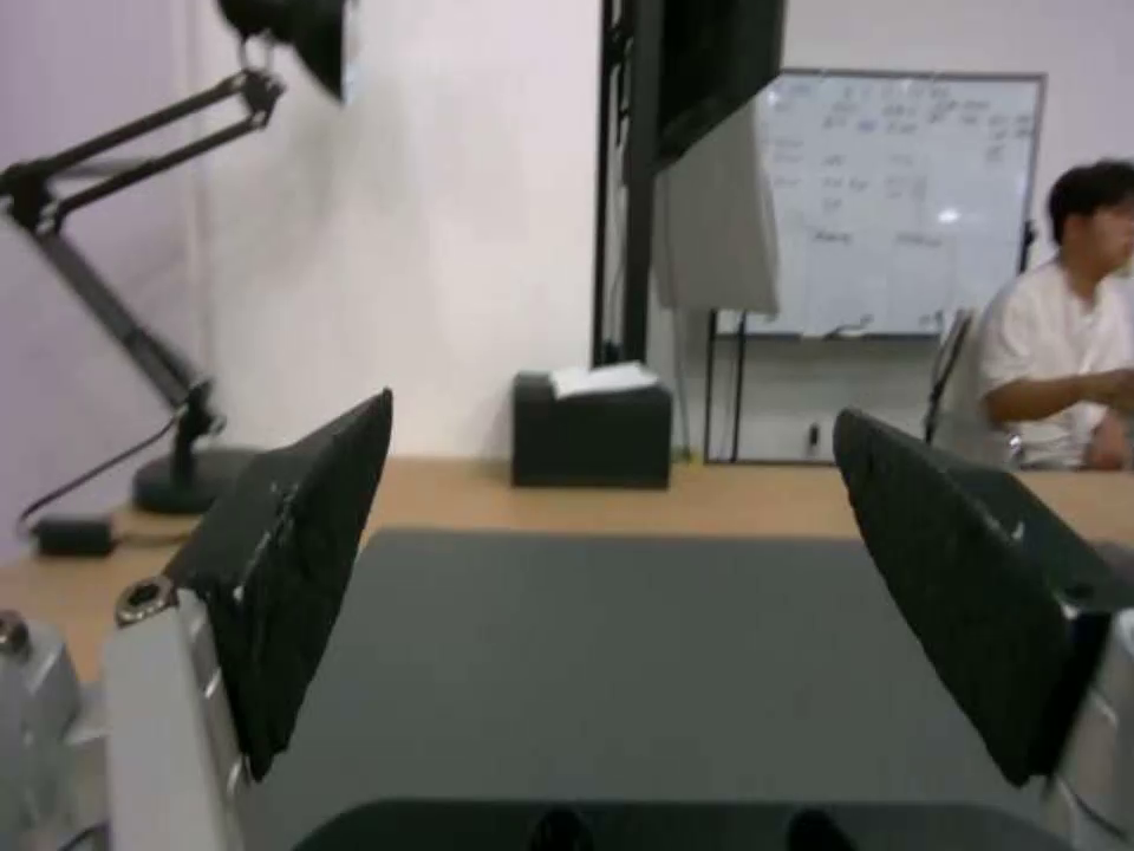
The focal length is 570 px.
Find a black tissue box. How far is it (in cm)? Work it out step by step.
Pixel: (591, 428)
Edges: (512, 424), (673, 427)
Size in the image = sqrt((673 - 512)**2 + (427 - 424)**2) = 161 px
Physical size ~ 20.4 cm
Distance = focal length * physical size / size in the image = 570 * 20.4 / 161 = 72.2 cm
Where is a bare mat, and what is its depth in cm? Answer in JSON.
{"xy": [616, 662], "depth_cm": 40.2}
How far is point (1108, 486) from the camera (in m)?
0.83
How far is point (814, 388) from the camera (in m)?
3.12
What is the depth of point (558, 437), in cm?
71.9
